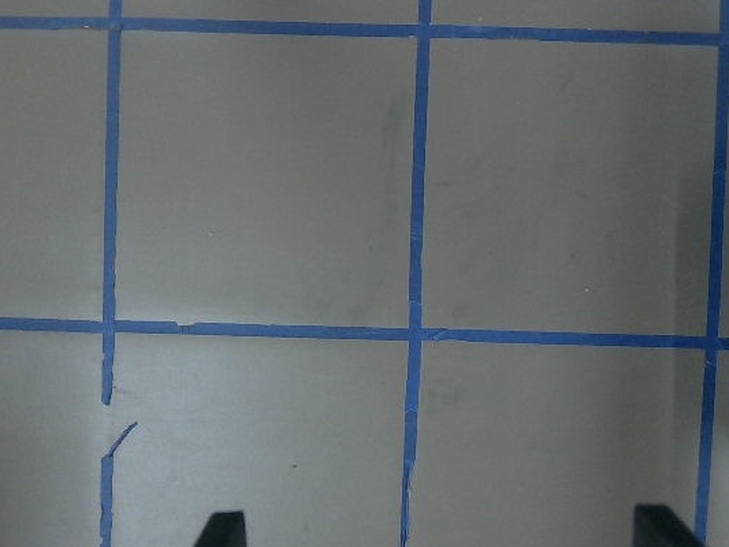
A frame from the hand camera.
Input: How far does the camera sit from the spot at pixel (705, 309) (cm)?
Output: 49.7
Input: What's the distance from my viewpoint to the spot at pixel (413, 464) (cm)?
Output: 50.9
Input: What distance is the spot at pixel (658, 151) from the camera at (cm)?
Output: 49.8
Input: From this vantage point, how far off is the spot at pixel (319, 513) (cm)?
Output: 51.3
